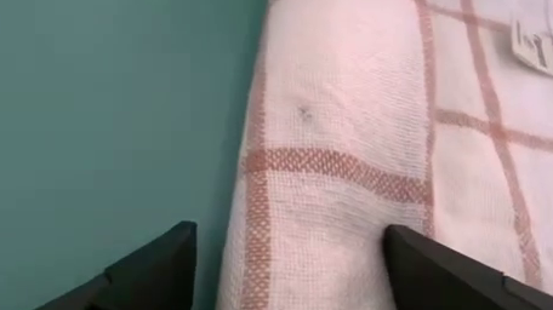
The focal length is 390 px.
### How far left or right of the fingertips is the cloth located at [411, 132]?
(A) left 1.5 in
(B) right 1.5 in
B

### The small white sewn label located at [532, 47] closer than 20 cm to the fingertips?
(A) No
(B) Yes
B

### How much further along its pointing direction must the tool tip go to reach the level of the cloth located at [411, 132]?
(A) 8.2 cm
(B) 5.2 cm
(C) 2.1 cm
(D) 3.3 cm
C

